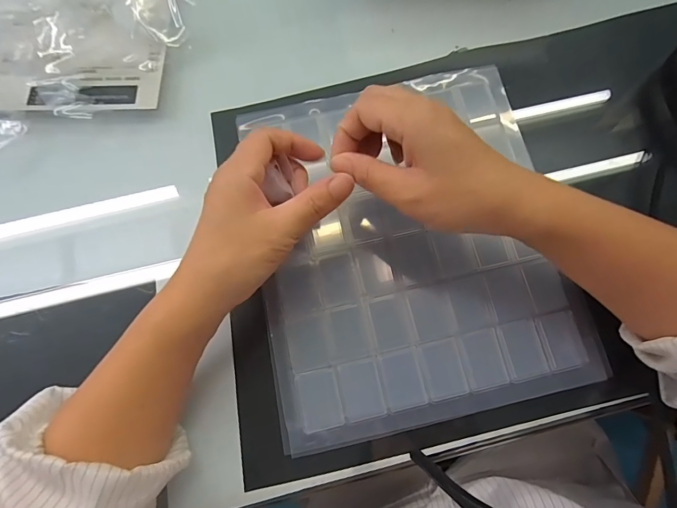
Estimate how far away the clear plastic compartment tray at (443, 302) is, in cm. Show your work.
Edges: (355, 93), (429, 426)
Physical size ≈ 27.4 cm
Size in pixels = √((429 - 355)² + (426 - 93)²) = 341 px
Focal length ≈ 380 px
Depth = focal length × physical size / size in pixels = 380 × 27.4 / 341 = 30.5 cm
